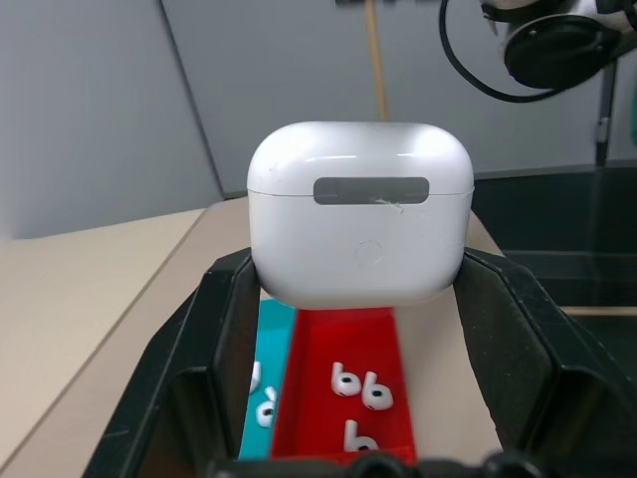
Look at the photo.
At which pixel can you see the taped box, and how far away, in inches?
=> I don't see the taped box anywhere in the frame.
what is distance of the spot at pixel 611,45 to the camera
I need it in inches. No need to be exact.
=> 9 inches, roughly.
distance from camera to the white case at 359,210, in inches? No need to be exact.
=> Somewhere near 3 inches.
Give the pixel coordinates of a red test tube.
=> I don't see the red test tube anywhere in the frame.
